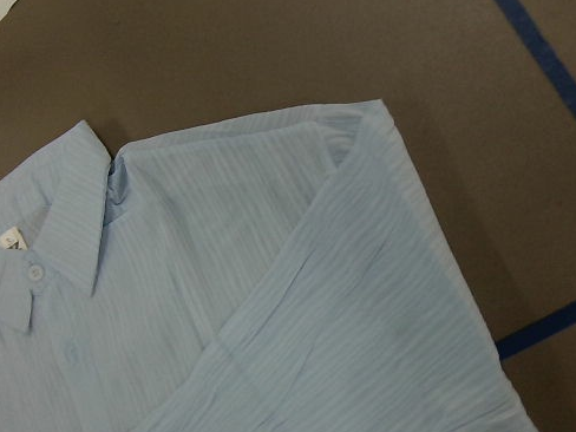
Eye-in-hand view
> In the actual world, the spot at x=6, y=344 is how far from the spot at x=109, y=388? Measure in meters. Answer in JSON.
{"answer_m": 0.105}
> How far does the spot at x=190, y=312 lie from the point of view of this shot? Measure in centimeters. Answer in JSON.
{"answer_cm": 36.5}
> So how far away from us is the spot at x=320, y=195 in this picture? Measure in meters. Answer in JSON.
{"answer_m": 0.330}
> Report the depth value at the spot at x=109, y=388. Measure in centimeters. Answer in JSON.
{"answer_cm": 39.0}
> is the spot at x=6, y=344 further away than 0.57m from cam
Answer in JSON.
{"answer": false}
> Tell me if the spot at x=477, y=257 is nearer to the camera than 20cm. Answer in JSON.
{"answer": false}
